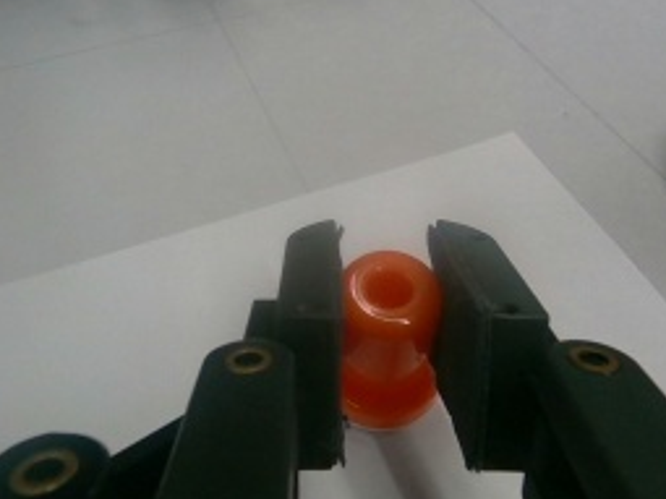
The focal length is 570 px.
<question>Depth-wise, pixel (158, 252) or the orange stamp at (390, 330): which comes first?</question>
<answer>That would be the orange stamp at (390, 330).</answer>
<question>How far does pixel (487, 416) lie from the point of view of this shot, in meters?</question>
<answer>0.073m or so.</answer>
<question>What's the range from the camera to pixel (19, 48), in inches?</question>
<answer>About 7.8in from the camera.</answer>
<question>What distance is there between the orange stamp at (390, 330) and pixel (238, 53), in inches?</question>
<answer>Around 5.7in.</answer>
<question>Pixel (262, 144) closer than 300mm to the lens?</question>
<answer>Yes</answer>
